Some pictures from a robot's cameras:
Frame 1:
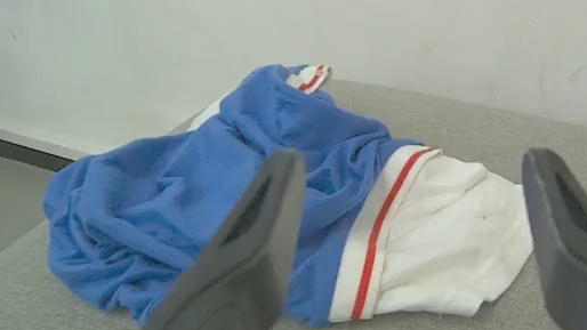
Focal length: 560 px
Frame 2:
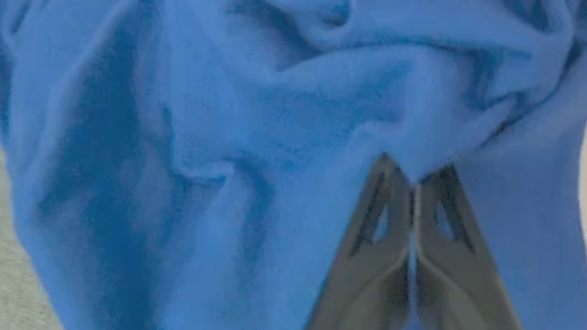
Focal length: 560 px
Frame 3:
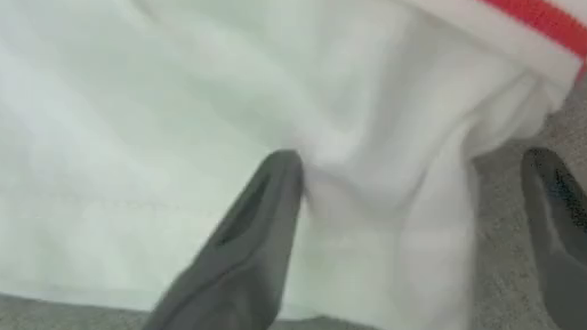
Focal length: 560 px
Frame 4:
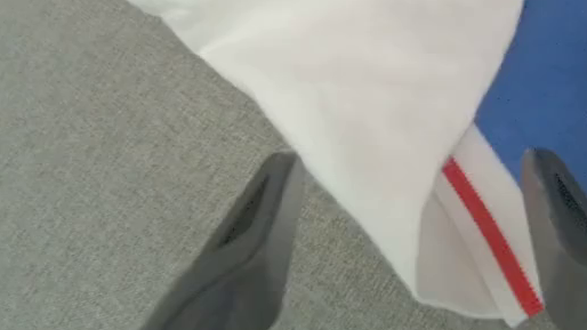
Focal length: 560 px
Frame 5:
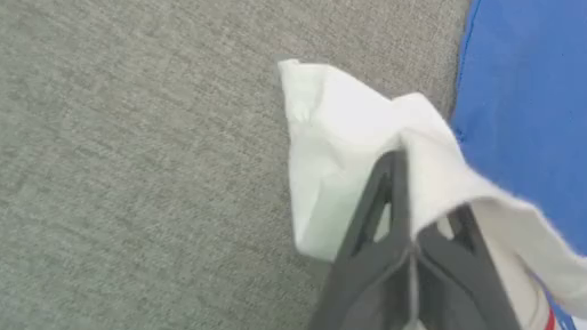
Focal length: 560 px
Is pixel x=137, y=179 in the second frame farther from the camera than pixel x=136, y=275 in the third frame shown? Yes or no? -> Yes.
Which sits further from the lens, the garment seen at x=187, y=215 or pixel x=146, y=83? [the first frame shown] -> Pixel x=146, y=83.
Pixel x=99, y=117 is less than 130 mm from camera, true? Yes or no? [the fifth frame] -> No.
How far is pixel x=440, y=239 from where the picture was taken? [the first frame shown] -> 306 mm.
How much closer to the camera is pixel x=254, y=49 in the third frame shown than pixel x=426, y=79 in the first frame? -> 568 mm.
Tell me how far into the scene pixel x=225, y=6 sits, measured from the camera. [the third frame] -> 103 mm.
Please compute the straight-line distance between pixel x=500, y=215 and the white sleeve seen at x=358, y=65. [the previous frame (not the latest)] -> 57 mm.
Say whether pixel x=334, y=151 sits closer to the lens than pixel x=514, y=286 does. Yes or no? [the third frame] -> Yes.
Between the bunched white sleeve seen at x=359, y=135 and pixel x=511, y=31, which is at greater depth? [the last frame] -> Pixel x=511, y=31.
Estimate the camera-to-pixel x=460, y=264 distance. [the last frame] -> 74 mm.
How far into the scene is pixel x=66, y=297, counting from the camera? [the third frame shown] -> 138 mm.
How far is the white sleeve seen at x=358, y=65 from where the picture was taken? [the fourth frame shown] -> 157 mm.
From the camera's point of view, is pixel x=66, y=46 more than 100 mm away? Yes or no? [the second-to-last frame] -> Yes.
